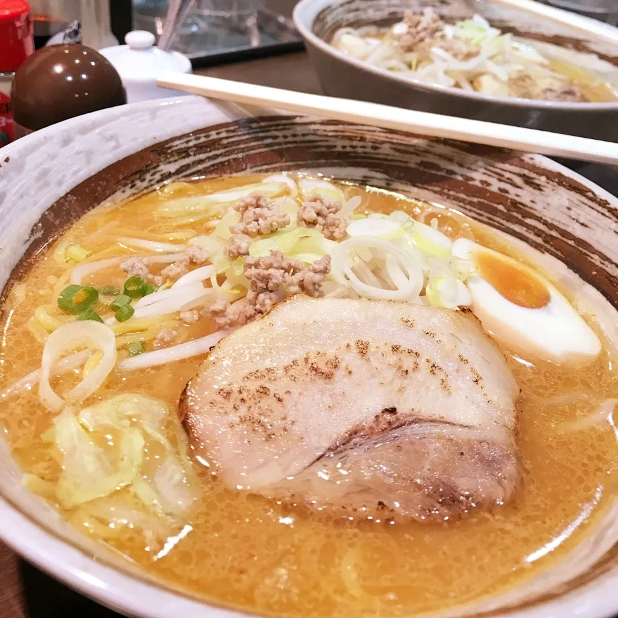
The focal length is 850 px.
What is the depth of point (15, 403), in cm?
23.2
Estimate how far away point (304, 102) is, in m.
0.313
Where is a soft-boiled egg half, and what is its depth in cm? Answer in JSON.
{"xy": [524, 306], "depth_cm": 28.1}
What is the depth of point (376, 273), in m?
0.277
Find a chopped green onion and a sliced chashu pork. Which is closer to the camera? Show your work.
Chopped green onion: pixel (77, 299), depth ≈ 25.8 cm
Sliced chashu pork: pixel (358, 409), depth ≈ 22.8 cm
Compare the depths: 22.8 < 25.8
Closer to the camera: sliced chashu pork
